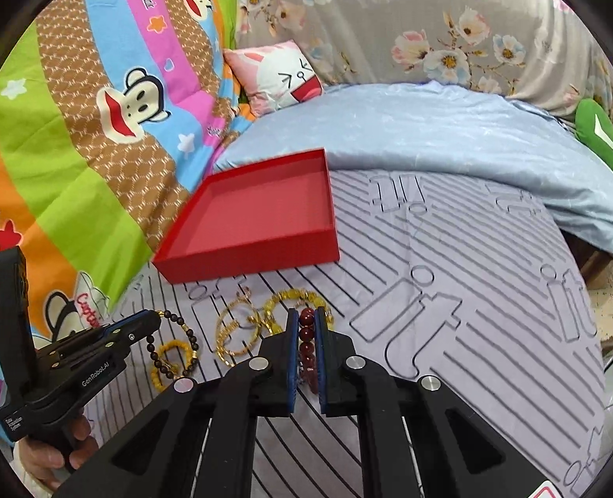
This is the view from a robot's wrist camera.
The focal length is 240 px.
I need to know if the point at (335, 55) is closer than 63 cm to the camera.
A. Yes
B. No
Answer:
B.
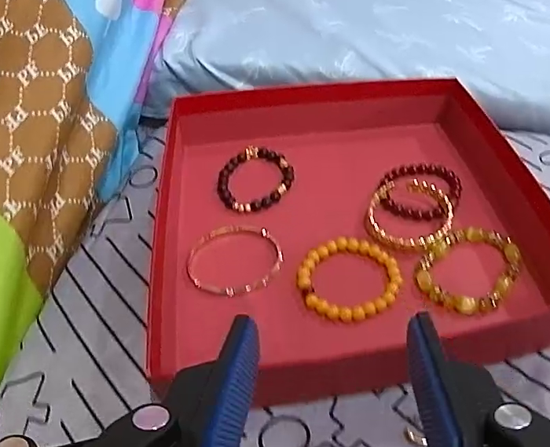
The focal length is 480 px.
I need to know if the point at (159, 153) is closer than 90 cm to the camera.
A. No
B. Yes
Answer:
B.
